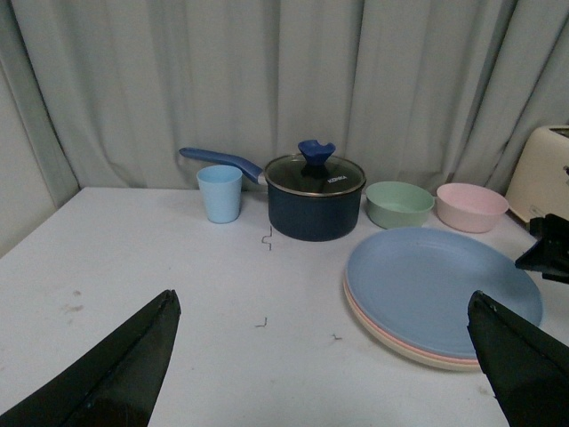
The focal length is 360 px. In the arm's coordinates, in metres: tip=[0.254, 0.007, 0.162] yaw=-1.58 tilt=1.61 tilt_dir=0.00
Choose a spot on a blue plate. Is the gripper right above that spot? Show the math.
Blue plate: at (441, 285)
Going straight down, the gripper lands: below the picture
Gap right in the picture ≈ 0.211 m
Gap up in the picture ≈ 0.301 m
Picture right, in the arm's axes = (cos(yaw), sin(yaw)) = (cos(-1.58), sin(-1.58)) = (-0.009, -1.000)
Picture up, in the arm's axes = (-sin(yaw), cos(yaw)) = (1.000, -0.009)
Move = gap right × picture right + gap up × picture up = 0.211 × (-0.009, -1.000) + 0.301 × (1.000, -0.009) = (0.299, -0.214) m
New position = tip + move = (0.254, 0.007) + (0.299, -0.214) = (0.553, -0.207) m
Distance to move = √(0.299² + (-0.214)²) = 0.368 m
Lined up (within 0.02 m)? 0.368 ≥ 0.02, so no
